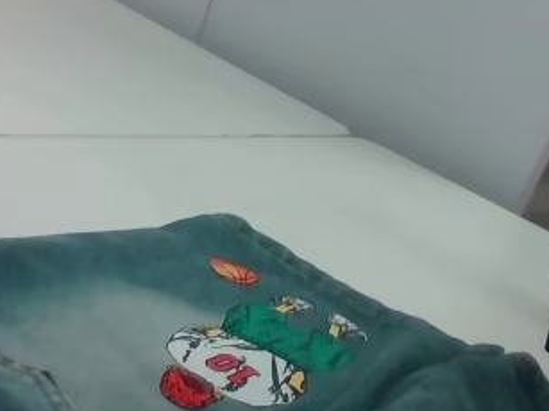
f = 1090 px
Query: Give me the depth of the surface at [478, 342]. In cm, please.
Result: 63.4 cm
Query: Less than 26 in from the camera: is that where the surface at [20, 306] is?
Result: yep
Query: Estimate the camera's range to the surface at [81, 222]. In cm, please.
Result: 57.5 cm
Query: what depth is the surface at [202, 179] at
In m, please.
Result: 0.728 m
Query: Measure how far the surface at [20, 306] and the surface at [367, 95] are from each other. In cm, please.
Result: 68.4 cm
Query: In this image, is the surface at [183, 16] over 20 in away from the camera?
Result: yep
